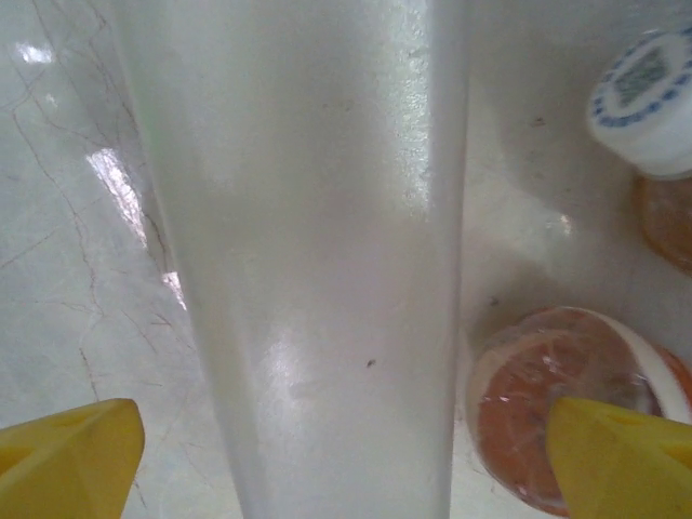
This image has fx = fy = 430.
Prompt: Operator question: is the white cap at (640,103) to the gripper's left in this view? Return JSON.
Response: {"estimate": false}

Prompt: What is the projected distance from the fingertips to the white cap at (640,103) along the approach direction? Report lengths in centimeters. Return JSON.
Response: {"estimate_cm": 3.0}

